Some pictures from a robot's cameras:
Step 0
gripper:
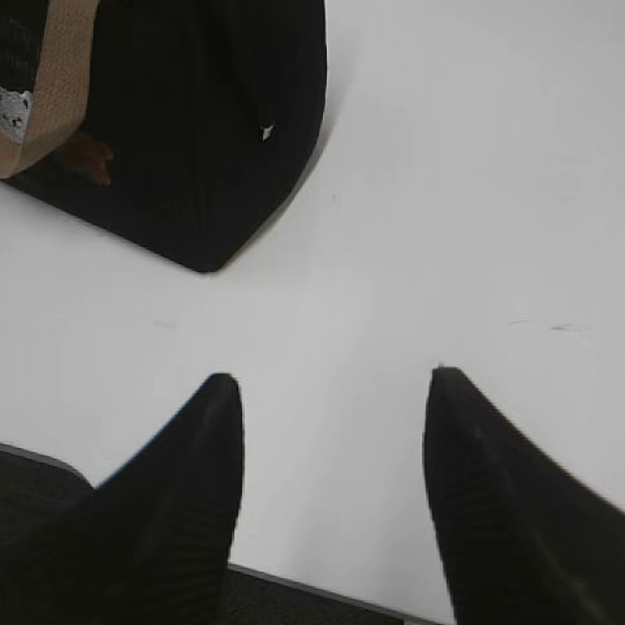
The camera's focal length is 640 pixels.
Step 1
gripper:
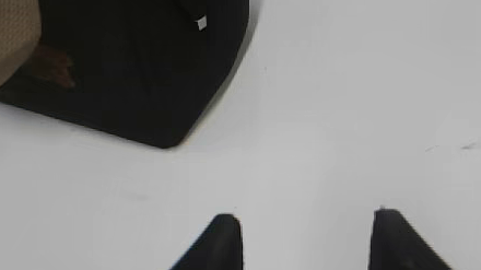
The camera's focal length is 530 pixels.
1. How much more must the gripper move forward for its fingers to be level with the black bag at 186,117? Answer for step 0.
229 mm along the approach axis.
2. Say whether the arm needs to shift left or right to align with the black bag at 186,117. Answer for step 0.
Easy: left.
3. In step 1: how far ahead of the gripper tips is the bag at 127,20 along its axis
That'd be 220 mm.
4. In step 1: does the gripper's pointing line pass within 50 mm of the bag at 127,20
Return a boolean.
false
